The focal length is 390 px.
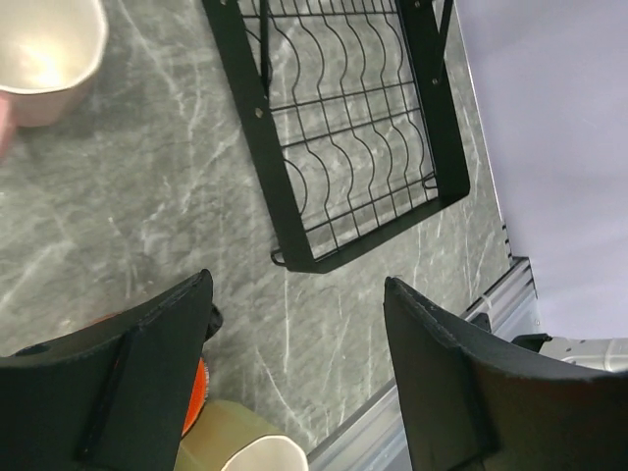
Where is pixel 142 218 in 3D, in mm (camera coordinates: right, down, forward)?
(-146, -17, 329)

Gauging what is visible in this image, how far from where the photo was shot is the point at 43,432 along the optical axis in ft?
0.199

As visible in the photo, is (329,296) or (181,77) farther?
(329,296)

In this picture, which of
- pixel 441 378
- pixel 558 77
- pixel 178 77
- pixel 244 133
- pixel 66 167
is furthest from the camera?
pixel 558 77

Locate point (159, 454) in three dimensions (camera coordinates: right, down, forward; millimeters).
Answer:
(-41, 58, 102)

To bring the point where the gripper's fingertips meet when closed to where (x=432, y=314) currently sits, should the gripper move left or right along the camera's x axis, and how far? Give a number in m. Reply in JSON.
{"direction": "right", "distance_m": 0.038}

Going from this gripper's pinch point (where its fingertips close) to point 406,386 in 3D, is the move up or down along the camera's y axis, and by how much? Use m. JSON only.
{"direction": "down", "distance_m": 0.026}

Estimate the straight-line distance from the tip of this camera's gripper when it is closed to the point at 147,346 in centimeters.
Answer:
6.6

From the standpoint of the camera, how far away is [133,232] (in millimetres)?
325

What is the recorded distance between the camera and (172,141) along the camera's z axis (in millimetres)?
345

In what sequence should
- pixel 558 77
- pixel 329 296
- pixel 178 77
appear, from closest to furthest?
pixel 178 77
pixel 329 296
pixel 558 77

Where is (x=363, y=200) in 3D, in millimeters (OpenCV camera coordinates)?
(64, -47, 484)

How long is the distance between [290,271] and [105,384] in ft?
1.039

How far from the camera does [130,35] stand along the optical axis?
1.061 feet

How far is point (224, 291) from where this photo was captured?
373 millimetres

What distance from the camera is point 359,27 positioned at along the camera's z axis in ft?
1.592

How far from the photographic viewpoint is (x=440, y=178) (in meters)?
0.560

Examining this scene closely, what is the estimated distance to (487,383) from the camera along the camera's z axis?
0.062 m

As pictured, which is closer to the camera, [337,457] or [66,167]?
[66,167]

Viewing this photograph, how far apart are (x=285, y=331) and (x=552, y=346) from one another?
0.335 metres

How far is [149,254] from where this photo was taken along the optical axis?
1.090ft

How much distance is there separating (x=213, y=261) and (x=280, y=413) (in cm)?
18.2

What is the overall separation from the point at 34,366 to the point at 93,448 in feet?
0.086

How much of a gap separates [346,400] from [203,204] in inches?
11.50

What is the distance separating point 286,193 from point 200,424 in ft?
0.667

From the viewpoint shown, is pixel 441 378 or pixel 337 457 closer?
pixel 441 378

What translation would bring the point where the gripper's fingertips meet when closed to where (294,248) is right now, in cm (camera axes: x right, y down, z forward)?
(-1.1, -0.8, 21.4)
